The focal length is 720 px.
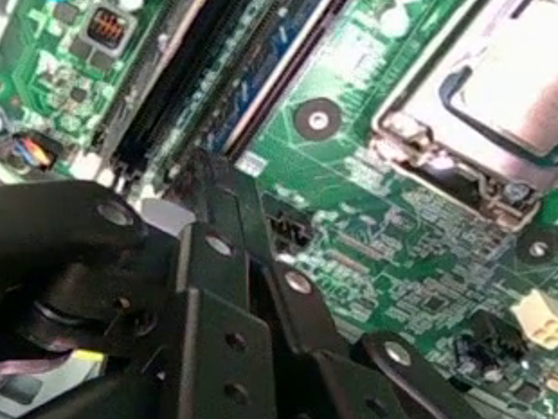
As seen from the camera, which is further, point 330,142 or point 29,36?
point 330,142

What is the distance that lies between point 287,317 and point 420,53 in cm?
8.8

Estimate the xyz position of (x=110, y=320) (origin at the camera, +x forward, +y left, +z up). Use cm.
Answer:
(11.0, 2.7, -1.8)

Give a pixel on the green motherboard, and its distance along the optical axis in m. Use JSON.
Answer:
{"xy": [380, 13], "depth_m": 0.177}

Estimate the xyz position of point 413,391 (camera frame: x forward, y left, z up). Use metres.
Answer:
(0.117, -0.021, -0.029)

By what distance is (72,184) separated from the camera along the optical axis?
0.387 feet

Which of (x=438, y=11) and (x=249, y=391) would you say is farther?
(x=438, y=11)

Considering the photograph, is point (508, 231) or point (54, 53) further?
point (508, 231)

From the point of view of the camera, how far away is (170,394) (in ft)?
0.276

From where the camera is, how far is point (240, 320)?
0.101 m

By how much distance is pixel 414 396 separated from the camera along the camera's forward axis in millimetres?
116

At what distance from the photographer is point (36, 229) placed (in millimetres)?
101

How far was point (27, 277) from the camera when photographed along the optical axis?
102 mm

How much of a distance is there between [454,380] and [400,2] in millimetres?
126

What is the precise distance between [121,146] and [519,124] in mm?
99

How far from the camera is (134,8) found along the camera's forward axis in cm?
16.0

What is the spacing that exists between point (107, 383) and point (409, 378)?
0.055m

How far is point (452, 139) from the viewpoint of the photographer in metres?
0.190
